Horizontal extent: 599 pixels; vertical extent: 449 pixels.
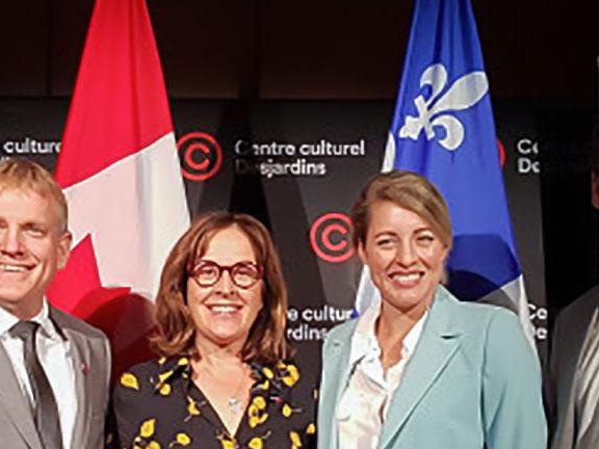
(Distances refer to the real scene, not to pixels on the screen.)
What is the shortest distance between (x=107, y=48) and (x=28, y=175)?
124 centimetres

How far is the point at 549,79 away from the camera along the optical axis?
5.24m

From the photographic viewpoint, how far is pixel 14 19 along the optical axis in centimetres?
514

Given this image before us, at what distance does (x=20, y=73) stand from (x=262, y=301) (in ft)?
6.42

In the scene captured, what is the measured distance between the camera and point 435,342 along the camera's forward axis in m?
3.41

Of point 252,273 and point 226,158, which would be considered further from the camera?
point 226,158

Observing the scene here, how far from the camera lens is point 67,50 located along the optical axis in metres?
5.16

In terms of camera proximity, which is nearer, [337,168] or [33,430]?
[33,430]

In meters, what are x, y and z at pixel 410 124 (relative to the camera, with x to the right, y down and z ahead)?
(0.38, -0.34, 4.57)

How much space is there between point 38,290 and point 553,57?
2550mm

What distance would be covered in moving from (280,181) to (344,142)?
282mm

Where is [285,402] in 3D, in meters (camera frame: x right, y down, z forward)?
(-0.04, 0.46, 3.48)

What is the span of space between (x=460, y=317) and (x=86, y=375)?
99 centimetres

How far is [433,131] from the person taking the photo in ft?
14.9

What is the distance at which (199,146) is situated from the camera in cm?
505

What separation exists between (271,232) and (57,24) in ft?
3.82

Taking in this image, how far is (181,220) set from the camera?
14.9 feet

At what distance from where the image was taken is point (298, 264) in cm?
502

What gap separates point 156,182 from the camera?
4.55 m

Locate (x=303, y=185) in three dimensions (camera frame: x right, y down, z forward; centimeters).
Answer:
(1, -15, 503)

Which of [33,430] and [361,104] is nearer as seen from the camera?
[33,430]
